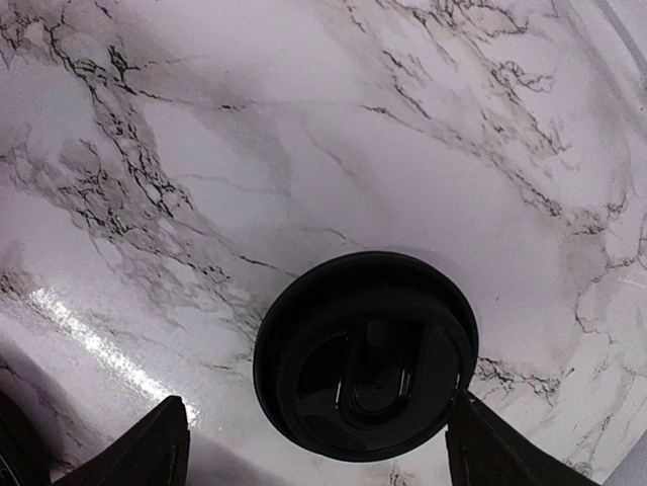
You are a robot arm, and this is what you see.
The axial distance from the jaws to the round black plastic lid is 0.9 in.
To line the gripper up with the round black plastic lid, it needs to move 0.6 in right.
